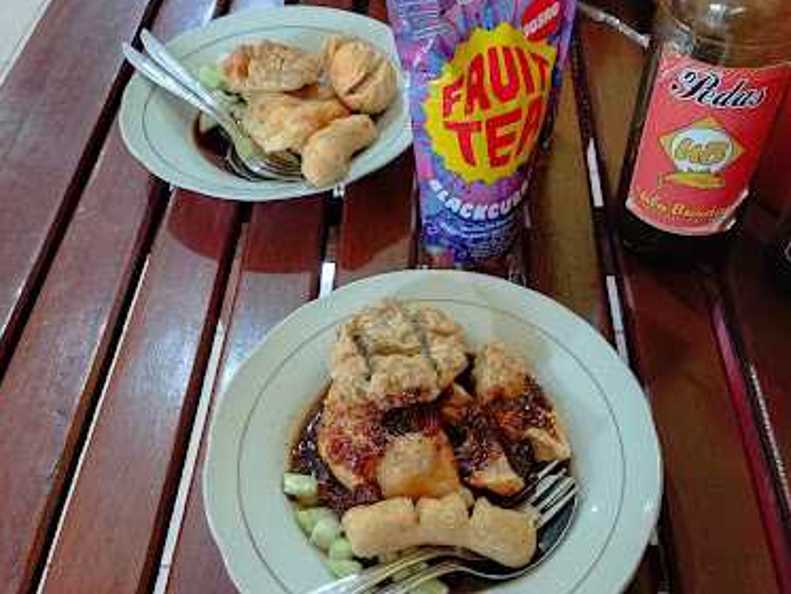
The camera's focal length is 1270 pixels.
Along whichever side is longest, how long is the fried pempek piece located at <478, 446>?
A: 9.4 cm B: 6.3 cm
B
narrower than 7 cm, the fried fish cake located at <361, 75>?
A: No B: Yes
B
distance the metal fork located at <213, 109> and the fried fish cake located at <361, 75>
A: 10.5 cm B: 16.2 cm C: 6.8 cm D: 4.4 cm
A
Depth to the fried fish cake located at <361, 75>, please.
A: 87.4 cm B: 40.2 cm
A
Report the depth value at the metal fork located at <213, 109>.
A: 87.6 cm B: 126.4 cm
A
